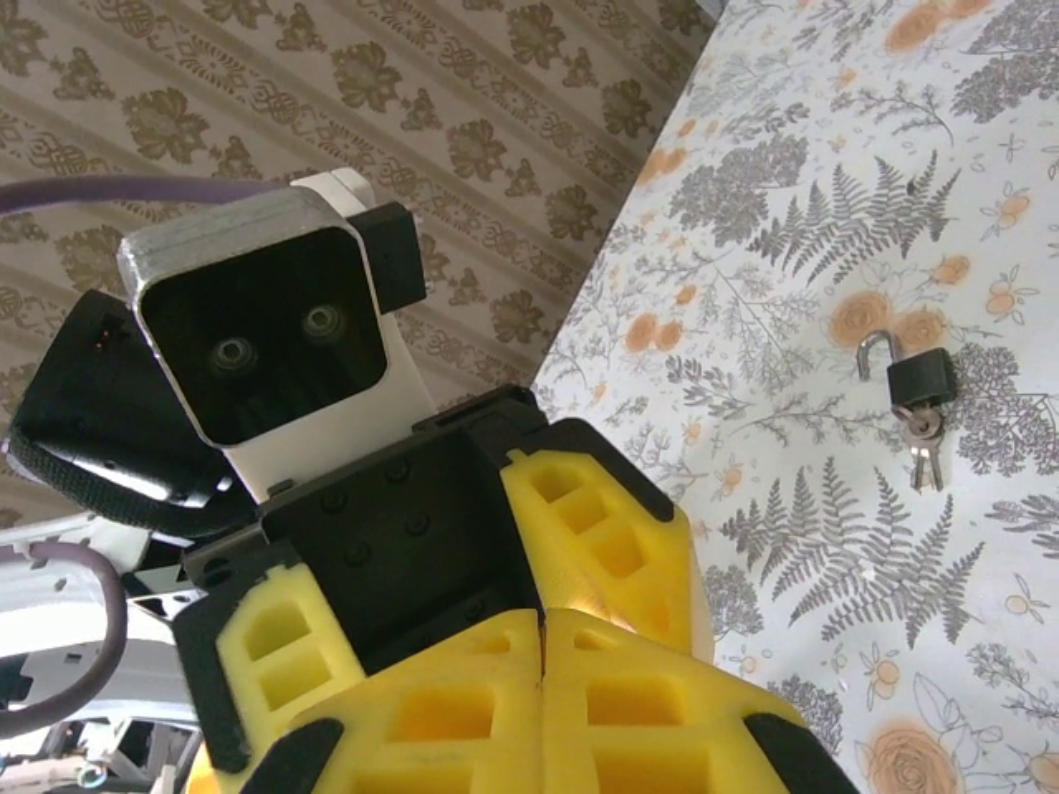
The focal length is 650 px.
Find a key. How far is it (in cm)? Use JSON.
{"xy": [924, 425], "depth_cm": 34.2}
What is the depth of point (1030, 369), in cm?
31.7
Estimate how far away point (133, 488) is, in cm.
19.9
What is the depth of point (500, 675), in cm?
7.2
